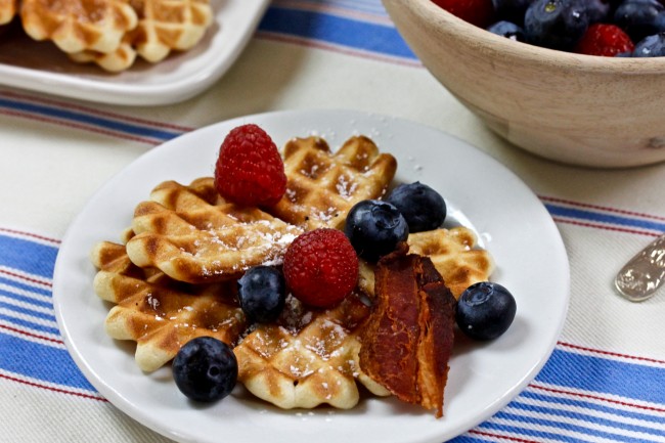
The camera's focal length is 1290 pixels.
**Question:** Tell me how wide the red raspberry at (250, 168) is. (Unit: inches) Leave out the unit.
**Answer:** 0.7

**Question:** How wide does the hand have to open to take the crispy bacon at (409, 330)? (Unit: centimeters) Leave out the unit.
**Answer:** 2.2

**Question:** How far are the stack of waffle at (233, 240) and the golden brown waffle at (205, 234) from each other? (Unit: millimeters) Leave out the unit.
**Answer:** 8

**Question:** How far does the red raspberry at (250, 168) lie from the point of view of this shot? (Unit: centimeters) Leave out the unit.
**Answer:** 35.3

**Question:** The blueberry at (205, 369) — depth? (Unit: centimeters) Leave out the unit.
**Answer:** 30.9

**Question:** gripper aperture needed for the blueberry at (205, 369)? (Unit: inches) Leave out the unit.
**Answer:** 0.6

